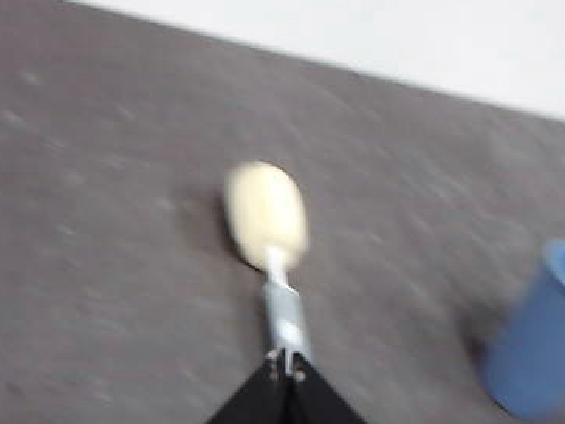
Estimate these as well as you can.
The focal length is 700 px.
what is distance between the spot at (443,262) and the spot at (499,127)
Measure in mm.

About 425 mm

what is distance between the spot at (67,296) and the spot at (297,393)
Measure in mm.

About 333 mm

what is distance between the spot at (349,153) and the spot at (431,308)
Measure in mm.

About 231 mm

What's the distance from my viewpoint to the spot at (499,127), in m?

About 0.984 m

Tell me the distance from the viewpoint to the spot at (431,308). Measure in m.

About 0.556 m

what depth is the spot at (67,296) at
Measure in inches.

About 16.4 in

